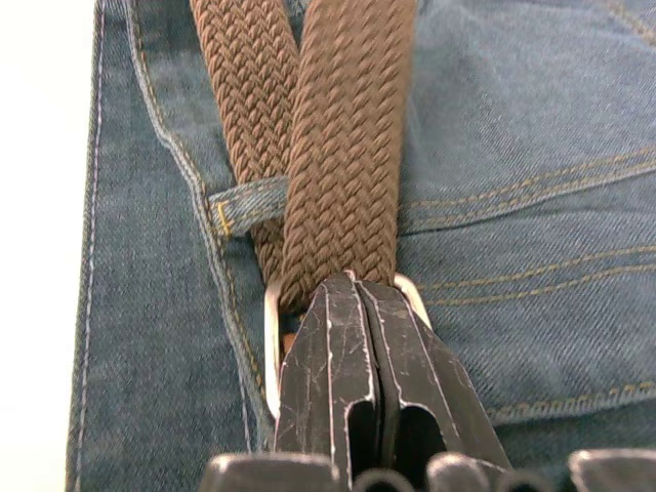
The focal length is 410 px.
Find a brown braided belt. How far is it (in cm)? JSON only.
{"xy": [324, 128], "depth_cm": 10.3}
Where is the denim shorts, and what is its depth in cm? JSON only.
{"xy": [527, 215], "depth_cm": 12.0}
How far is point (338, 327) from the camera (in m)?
0.07
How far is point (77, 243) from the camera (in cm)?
11.7
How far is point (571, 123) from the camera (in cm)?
13.9
